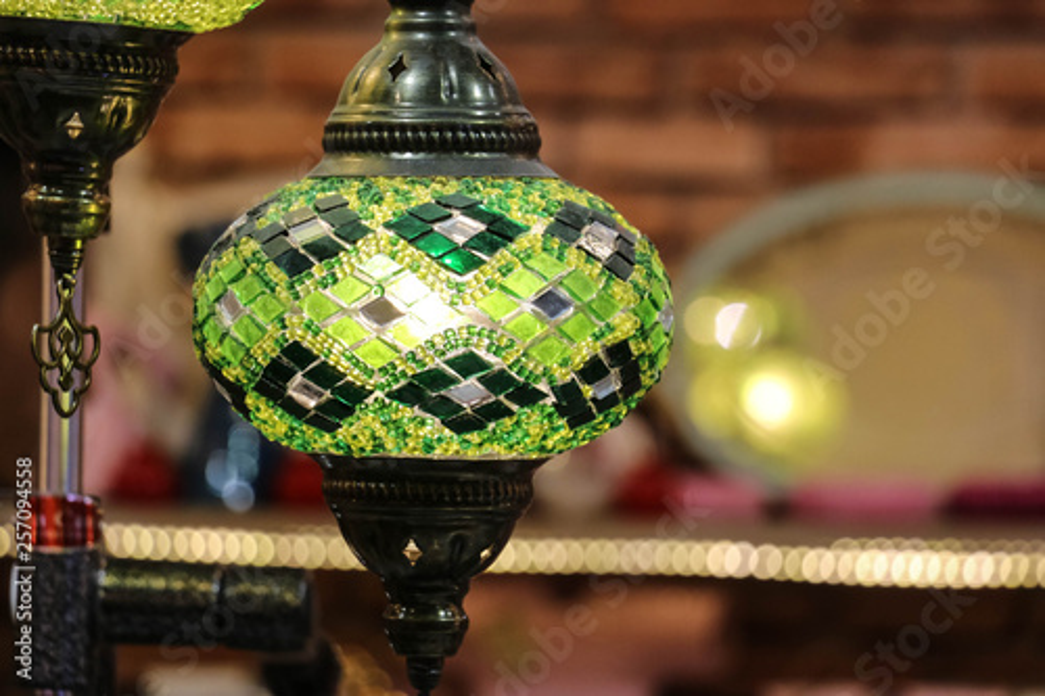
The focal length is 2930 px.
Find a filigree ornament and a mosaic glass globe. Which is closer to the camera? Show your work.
Filigree ornament: pixel (65, 352), depth ~ 112.8 cm
Mosaic glass globe: pixel (433, 316), depth ~ 98.1 cm
Depths: 98.1 < 112.8
Closer: mosaic glass globe
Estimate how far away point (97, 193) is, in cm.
112.1
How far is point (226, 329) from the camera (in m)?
1.02
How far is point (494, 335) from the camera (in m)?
0.98
